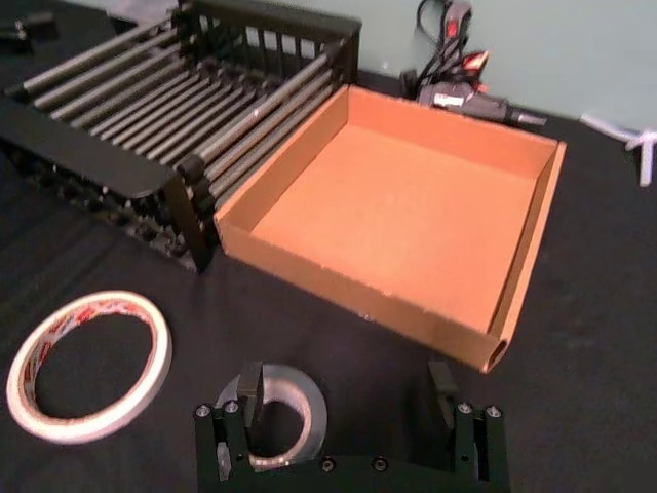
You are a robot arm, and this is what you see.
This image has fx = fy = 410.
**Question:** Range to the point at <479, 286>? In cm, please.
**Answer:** 28.0

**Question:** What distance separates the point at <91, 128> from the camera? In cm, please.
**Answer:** 39.4

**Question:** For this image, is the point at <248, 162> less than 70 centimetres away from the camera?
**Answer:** yes

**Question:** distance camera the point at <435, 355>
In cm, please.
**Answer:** 24.9

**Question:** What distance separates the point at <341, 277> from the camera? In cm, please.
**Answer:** 24.8

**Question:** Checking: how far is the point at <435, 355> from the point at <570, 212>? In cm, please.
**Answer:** 17.9

